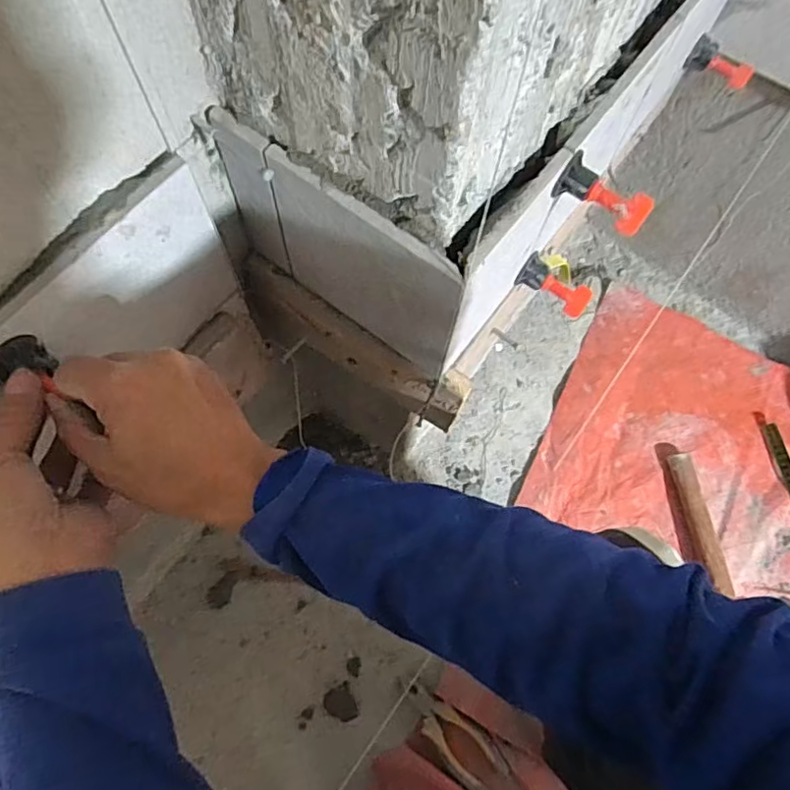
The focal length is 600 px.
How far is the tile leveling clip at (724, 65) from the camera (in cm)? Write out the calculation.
Endpoints: (693, 48), (746, 85)
Real size ≈ 6.2 cm
Size in the image = √((746 - 693)² + (85 - 48)²) = 65 px
Depth = focal length × real size / size in the image = 600 × 6.2 / 65 = 57.2 cm
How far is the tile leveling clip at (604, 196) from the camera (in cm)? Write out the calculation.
Endpoints: (562, 170), (645, 222)
Real size ≈ 6.2 cm
Size in the image = √((645 - 562)² + (222 - 170)²) = 98 px
Depth = focal length × real size / size in the image = 600 × 6.2 / 98 = 38.0 cm
